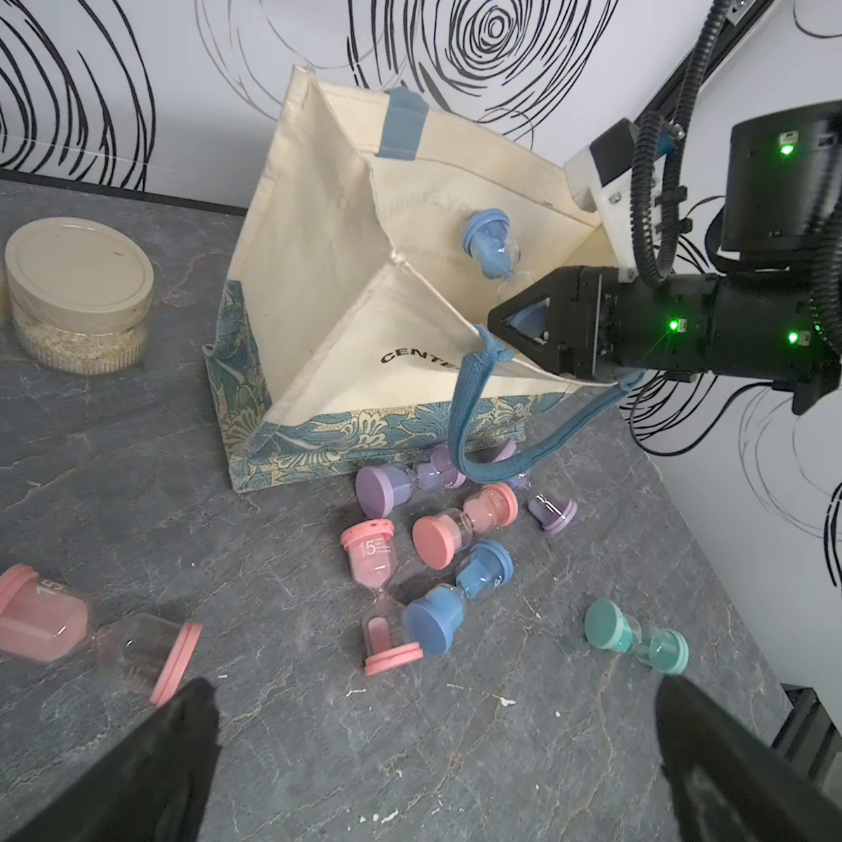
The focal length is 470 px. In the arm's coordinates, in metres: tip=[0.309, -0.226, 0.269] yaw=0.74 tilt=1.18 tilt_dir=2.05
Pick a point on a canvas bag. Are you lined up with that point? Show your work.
Canvas bag: pixel (357, 290)
Spot straight below the gripper: (204, 761)
Error right in the picture ≈ -0.009 m, after correcting for the viewing angle (in raw pixels, the point is right of the landing spot)
Error up in the picture ≈ 0.174 m
Picture right, in the arm's axes = (cos(yaw), sin(yaw)) = (cos(0.74), sin(0.74)) = (0.738, 0.674)
Picture up, in the arm's axes = (-sin(yaw), cos(yaw)) = (-0.674, 0.738)
Move = error right × picture right + error up × picture up = -0.009 × (0.738, 0.674) + 0.174 × (-0.674, 0.738) = (-0.124, 0.122) m
Goal = tip + move = (0.309, -0.226) + (-0.124, 0.122) = (0.185, -0.104) m
Length of the move = √((-0.124)² + 0.122²) = 0.174 m
Lined up (within 0.02 m)? 0.174 ≥ 0.02, so no
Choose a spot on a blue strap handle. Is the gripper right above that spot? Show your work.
Blue strap handle: pixel (478, 363)
Spot straight below the gripper: (204, 761)
Error right in the picture ≈ 0.065 m
Error up in the picture ≈ 0.165 m
Picture right, in the arm's axes = (cos(yaw), sin(yaw)) = (cos(0.74), sin(0.74)) = (0.738, 0.674)
Picture up, in the arm's axes = (-sin(yaw), cos(yaw)) = (-0.674, 0.738)
Move = error right × picture right + error up × picture up = 0.065 × (0.738, 0.674) + 0.165 × (-0.674, 0.738) = (-0.063, 0.166) m
Goal = tip + move = (0.309, -0.226) + (-0.063, 0.166) = (0.246, -0.060) m
Length of the move = √((-0.063)² + 0.166²) = 0.178 m
Lined up (within 0.02 m)? 0.178 ≥ 0.02, so no
